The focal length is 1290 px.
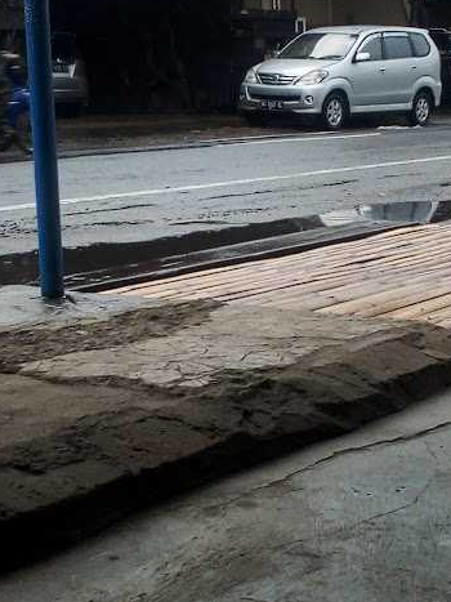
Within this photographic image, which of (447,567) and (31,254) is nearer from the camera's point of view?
(447,567)

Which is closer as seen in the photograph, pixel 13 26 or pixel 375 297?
pixel 375 297

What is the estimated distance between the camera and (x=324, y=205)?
10.2 metres

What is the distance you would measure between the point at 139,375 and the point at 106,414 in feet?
1.62

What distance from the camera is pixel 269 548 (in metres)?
3.04

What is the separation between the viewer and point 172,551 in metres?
3.06

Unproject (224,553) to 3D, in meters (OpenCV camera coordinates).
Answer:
(0.00, 0.59, 3.03)

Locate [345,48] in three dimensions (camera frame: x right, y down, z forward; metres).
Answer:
(2.00, -4.20, 21.27)

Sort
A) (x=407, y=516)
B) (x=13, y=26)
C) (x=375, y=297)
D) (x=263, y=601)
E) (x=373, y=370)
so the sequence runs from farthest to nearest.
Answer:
(x=13, y=26) → (x=375, y=297) → (x=373, y=370) → (x=407, y=516) → (x=263, y=601)

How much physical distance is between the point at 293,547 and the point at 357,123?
67.3 feet

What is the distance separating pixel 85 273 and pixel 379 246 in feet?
5.30

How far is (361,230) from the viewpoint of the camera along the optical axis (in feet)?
27.2

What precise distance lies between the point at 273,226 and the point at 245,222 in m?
0.26

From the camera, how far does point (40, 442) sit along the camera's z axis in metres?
3.36

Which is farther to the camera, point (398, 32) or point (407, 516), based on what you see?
point (398, 32)

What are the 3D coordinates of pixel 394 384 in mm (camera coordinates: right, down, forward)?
(560, 277, 4268)

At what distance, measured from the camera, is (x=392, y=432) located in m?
3.99

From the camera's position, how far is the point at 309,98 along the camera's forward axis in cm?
2041

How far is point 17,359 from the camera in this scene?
14.2ft

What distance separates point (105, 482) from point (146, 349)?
126cm

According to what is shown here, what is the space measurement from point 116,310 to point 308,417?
1.54 m

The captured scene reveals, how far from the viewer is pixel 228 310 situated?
205 inches

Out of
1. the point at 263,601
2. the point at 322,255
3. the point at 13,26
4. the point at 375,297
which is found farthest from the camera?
the point at 13,26
